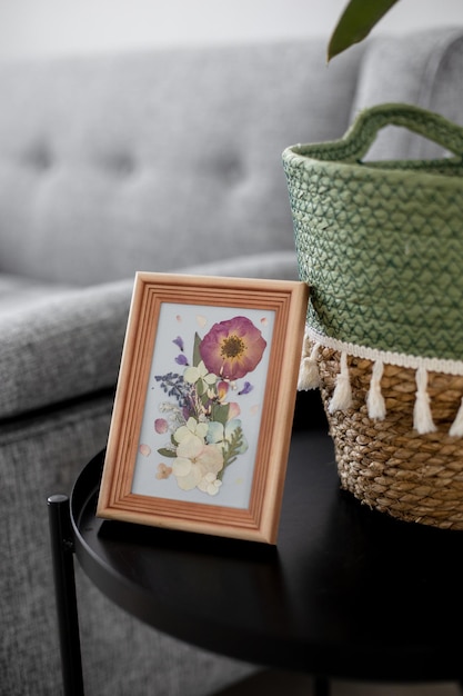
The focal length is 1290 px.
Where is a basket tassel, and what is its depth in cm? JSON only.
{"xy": [422, 405], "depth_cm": 90.1}
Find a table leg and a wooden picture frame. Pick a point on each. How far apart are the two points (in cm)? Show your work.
Table leg: at (66, 593), depth ≈ 101.1 cm
Wooden picture frame: at (205, 404), depth ≈ 97.1 cm
Offset in the image plane ≈ 18.6 cm
Depth offset = 101.1 - 97.1 = 4.0 cm
Straight-line distance = √(offset in the image plane² + depth offset²) = √(18.6² + 4.0²) = 19.0 cm
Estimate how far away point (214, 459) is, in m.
0.957
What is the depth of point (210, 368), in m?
0.979
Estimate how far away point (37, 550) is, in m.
1.271
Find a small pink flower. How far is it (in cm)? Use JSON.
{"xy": [232, 348], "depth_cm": 97.3}
